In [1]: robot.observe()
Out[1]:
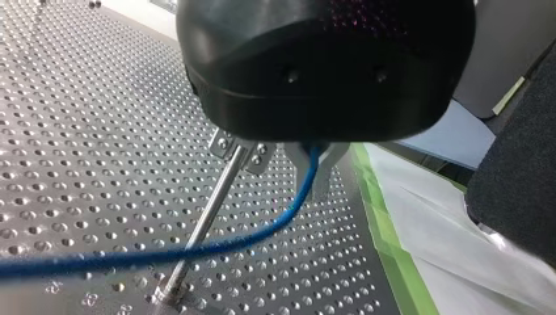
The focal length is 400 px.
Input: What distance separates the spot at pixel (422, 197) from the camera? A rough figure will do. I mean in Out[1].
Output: roughly 707 millimeters
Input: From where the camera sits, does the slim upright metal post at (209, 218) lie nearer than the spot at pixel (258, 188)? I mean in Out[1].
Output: yes
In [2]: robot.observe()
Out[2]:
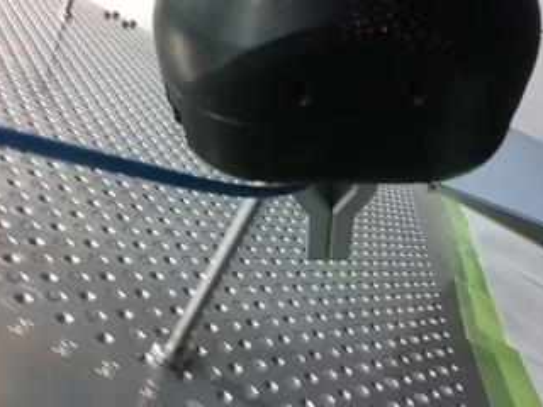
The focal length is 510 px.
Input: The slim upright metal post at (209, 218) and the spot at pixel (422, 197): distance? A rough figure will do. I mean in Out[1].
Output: roughly 562 millimeters
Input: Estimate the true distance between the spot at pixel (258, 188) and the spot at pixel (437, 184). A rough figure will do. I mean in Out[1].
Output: roughly 533 millimeters
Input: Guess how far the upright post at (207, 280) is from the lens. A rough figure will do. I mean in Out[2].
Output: roughly 221 millimeters
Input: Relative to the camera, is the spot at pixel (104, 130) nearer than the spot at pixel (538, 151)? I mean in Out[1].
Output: yes
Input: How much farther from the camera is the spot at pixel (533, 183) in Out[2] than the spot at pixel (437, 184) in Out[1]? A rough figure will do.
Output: 148 millimeters
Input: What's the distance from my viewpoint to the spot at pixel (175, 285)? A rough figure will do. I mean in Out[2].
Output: roughly 287 millimeters
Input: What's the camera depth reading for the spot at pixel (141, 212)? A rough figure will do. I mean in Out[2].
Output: roughly 340 millimeters
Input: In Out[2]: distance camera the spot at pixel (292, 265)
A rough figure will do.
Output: roughly 368 millimeters
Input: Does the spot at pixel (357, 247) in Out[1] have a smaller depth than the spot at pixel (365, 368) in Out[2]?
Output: no
